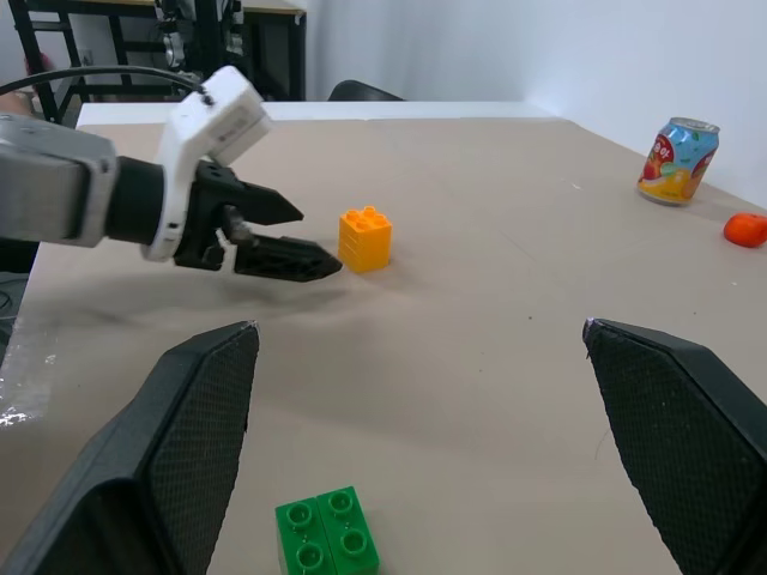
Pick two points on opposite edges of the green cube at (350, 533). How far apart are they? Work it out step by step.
True span ≈ 1.4 cm
Opposite edges: (328, 540), (367, 528)
Span in pixels = √((367 − 328)² + (540 − 528)²) = 41 px
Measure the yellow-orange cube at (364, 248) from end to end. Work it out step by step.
True span ≈ 4.8 cm
Opposite edges: (363, 271), (366, 207)
Span in pixels = √((366 − 363)² + (271 − 207)²) = 64 px
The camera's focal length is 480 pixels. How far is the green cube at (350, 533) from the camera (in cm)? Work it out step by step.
Distance from the camera = focal length × true span ÷ span in pixels = 480 × 1.4 ÷ 41 = 16.4 cm
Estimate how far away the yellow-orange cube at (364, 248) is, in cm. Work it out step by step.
Distance from the camera = focal length × true span ÷ span in pixels = 480 × 4.8 ÷ 64 = 36.0 cm
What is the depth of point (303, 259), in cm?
32.2
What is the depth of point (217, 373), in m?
0.076
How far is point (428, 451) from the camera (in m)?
0.237
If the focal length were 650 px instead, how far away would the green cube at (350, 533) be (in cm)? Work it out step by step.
Distance from the camera = focal length × true span ÷ span in pixels = 650 × 1.4 ÷ 41 = 22.2 cm
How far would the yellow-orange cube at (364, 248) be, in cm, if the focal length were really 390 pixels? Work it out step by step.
Distance from the camera = focal length × true span ÷ span in pixels = 390 × 4.8 ÷ 64 = 29.2 cm
